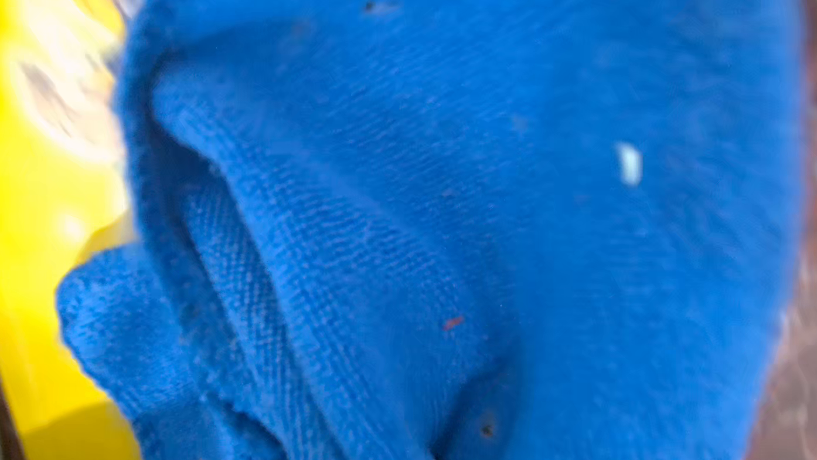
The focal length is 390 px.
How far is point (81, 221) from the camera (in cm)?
9.1
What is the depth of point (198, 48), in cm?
7.1
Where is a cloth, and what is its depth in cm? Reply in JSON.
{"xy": [450, 138], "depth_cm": 7.1}
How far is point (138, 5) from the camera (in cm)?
7.8
